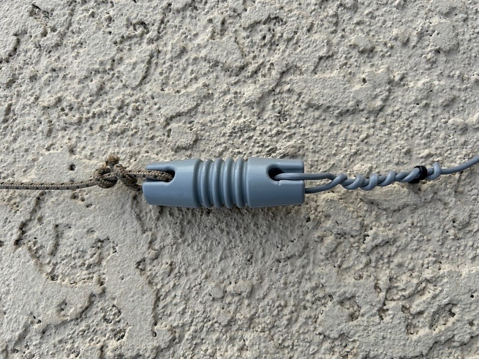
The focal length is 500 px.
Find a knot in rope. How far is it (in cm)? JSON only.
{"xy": [114, 175], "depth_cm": 23.9}
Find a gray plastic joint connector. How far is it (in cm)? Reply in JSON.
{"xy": [226, 183], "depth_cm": 22.5}
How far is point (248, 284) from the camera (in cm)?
24.2
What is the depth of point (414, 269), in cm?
23.8
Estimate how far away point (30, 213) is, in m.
0.256
